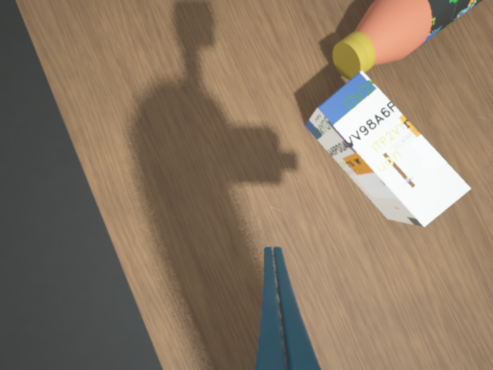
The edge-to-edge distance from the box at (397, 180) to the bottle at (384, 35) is 0.008 m.
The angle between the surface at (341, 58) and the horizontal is 90 degrees.
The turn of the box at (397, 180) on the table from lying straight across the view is 50 degrees.
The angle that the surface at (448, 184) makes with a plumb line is 90 degrees.
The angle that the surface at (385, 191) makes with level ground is 89 degrees.
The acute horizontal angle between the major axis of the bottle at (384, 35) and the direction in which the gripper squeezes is 37 degrees.
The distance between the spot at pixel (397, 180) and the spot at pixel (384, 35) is 0.102 m.
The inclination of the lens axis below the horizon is 86 degrees.
